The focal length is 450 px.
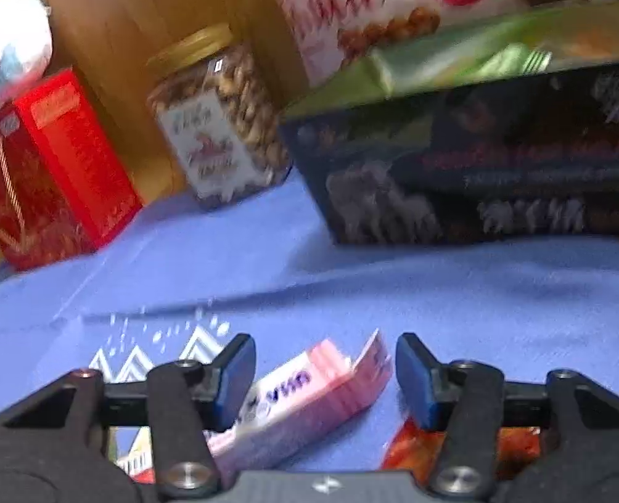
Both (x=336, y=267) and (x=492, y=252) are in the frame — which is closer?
(x=492, y=252)

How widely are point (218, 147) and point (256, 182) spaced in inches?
1.82

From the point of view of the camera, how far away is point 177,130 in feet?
1.249

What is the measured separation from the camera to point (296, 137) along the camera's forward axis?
0.755 ft

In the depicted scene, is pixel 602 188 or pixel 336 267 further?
pixel 336 267

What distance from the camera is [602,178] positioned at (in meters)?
0.149

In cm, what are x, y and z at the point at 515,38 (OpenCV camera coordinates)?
(11.9, -12.3, 22.6)

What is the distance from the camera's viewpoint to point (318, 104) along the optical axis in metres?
0.258

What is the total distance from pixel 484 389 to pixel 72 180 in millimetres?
462

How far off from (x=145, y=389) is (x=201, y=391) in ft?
0.040

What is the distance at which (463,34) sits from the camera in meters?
0.256

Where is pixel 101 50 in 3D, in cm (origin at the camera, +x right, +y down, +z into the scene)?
(-24.3, -22.9, 45.5)

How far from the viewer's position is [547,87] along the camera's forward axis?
141 millimetres

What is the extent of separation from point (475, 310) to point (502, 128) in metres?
0.072

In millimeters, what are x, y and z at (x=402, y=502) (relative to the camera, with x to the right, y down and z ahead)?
(12, 33, 52)

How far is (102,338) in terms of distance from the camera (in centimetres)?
28.5

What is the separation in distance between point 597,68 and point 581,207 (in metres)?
0.059

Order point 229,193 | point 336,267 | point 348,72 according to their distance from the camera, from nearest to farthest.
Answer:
point 336,267, point 348,72, point 229,193

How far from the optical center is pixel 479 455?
6.2 cm

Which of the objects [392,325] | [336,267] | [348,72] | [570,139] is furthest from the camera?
[348,72]

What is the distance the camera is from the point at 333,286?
0.729ft

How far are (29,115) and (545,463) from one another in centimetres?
48.9

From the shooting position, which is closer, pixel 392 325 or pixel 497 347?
pixel 497 347
